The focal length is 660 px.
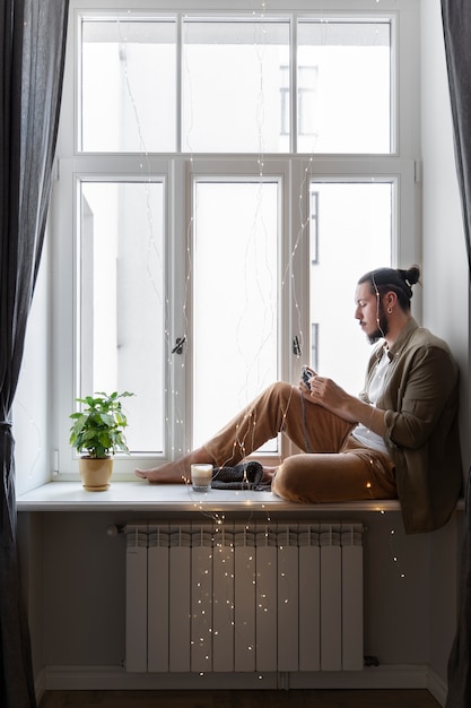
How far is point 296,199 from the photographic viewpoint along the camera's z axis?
7.85ft

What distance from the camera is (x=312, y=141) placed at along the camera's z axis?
2414mm

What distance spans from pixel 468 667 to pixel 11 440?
4.73 feet

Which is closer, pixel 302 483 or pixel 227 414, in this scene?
pixel 302 483

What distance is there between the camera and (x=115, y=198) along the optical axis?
7.99 ft

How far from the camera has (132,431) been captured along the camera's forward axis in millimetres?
2438

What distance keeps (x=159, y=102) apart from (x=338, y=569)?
68.7 inches

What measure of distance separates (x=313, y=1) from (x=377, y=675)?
239 centimetres

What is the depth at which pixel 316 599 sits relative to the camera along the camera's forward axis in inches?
84.0

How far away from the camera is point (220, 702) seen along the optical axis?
6.99 feet

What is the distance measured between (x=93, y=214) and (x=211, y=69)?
2.25 ft

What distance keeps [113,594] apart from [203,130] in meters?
1.67

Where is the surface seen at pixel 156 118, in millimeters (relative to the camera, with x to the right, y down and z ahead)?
(-288, -857, 2402)

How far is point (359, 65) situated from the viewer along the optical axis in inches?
96.0

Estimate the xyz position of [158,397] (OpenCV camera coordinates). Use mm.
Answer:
(-283, 160, 2436)

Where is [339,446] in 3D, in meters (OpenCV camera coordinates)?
(0.35, 0.31, 2.25)

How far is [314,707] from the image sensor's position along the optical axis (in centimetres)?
211

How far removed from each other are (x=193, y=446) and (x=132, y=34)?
1.52 m

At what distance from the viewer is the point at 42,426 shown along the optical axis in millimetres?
2301

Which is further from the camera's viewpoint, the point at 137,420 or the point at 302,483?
the point at 137,420
